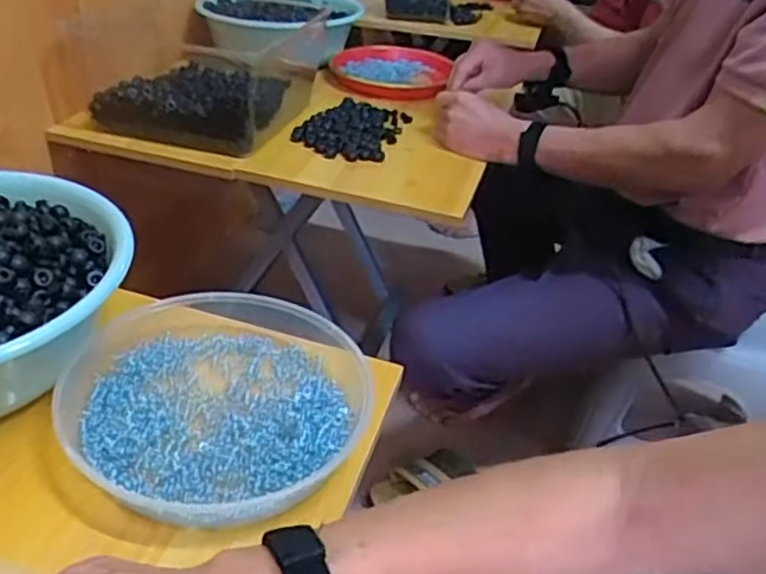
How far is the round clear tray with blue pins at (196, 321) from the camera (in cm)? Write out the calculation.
Edge pixels: (51, 408), (373, 408)
Real size ≈ 24.6 cm
Size in pixels = 373 − 51 = 322 px
Focal length ≈ 710 px
Distance = focal length × real size ÷ size in pixels = 710 × 24.6 ÷ 322 = 54.2 cm
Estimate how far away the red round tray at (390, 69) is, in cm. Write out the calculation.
Edge pixels: (328, 65), (448, 79)
Real size ≈ 20.7 cm
Size in pixels = √((448 − 328)² + (79 − 65)²) = 121 px
Distance = focal length × real size ÷ size in pixels = 710 × 20.7 ÷ 121 = 121.5 cm
